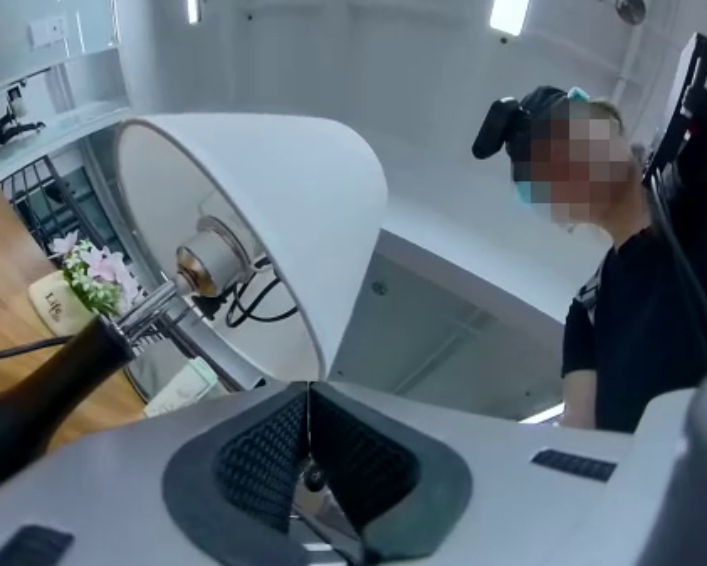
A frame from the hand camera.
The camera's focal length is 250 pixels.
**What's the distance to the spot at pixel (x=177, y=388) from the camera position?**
That's 0.489 m.

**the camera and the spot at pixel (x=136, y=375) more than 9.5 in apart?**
yes

